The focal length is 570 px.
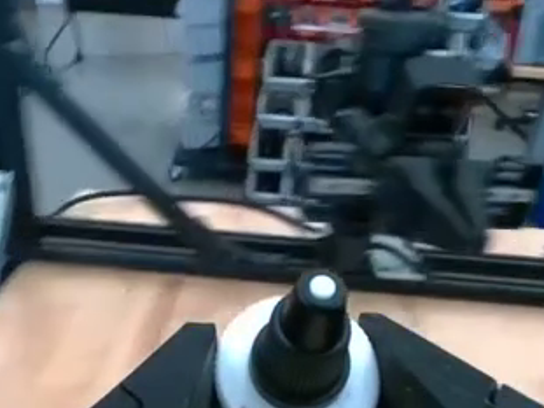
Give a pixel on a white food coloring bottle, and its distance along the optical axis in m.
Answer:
[296, 398], 0.086 m

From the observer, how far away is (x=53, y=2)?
478.8cm

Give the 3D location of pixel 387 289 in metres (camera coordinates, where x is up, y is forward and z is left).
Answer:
(-0.092, 0.609, -0.122)

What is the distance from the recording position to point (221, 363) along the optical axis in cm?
9.3

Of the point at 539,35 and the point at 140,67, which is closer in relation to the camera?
the point at 539,35

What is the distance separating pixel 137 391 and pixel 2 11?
0.519 meters

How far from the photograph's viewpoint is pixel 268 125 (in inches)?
86.88

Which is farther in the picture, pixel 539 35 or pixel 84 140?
pixel 539 35

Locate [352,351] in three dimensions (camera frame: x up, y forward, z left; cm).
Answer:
(-2.4, 9.3, -1.3)

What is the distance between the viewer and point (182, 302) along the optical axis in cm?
56.6

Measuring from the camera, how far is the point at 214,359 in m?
0.089

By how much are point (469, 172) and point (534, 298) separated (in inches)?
11.00

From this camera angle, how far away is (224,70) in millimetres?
2460

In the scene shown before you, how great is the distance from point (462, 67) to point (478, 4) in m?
1.743

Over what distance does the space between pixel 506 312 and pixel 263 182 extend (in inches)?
68.90

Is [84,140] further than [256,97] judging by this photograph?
No

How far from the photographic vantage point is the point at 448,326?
567 mm

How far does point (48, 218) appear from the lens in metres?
0.653
